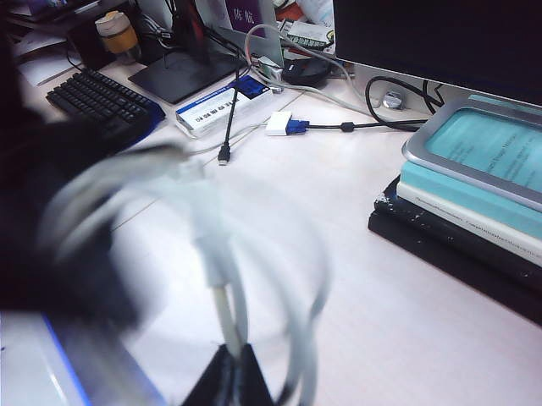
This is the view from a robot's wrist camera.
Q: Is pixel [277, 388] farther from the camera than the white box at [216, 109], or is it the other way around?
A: the white box at [216, 109]
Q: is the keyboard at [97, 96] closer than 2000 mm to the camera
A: yes
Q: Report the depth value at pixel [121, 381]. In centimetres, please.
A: 44.6 cm
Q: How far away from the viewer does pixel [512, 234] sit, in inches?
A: 16.1 in
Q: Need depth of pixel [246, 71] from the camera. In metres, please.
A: 0.902 m
